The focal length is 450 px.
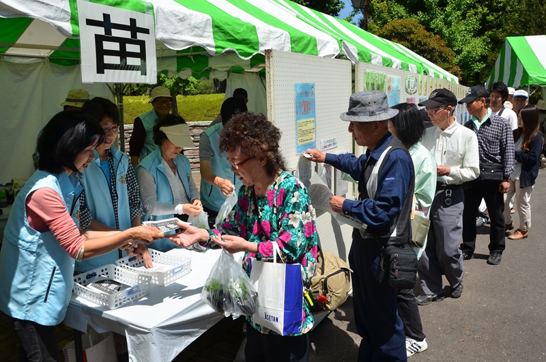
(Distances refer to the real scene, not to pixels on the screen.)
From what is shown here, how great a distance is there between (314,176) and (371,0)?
73.0 ft

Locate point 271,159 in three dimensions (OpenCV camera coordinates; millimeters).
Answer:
(-8, -107, 2213)

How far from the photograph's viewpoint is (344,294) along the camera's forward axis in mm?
3111

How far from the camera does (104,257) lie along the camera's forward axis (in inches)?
109

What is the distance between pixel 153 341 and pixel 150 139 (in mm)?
3191

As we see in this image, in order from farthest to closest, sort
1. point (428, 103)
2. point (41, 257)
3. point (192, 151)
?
point (192, 151)
point (428, 103)
point (41, 257)

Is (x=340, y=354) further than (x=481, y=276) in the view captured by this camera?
No

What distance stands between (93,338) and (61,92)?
543 cm

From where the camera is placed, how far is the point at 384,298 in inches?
106

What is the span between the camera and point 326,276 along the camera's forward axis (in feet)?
9.88

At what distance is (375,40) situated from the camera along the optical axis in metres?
8.85

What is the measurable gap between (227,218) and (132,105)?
13.5 m

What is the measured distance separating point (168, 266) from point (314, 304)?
3.25 ft

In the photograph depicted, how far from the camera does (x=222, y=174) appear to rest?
4.39m

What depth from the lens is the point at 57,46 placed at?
19.0 ft

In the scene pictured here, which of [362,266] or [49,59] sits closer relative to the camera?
[362,266]

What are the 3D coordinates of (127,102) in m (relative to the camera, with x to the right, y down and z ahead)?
(-4.99, -2.71, 15.36)

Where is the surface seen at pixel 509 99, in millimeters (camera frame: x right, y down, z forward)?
(5266, -1816, 9945)

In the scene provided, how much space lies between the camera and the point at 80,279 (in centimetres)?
256

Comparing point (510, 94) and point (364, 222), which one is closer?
point (364, 222)

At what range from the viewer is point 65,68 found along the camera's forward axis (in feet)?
23.0

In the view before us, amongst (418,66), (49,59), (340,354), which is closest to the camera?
(340,354)

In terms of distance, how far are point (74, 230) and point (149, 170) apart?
120 cm
